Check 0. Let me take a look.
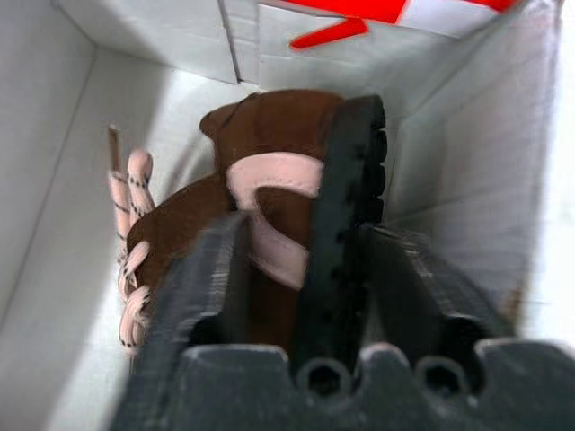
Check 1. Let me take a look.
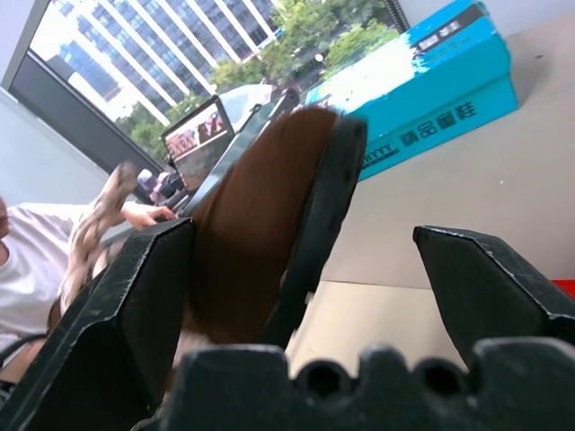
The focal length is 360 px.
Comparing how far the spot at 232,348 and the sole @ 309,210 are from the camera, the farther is the sole @ 309,210.
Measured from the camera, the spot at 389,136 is 40.1 cm away.
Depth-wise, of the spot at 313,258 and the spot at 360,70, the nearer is the spot at 313,258.
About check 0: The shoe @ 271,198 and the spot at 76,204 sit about 12.1 cm from each other.
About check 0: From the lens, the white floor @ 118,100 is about 18.2 cm away.
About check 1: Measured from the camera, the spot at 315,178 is 9.1 cm away.
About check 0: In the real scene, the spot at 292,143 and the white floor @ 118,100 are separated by 12.5 cm, point to point.
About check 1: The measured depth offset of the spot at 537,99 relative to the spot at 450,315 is 26.1 cm.
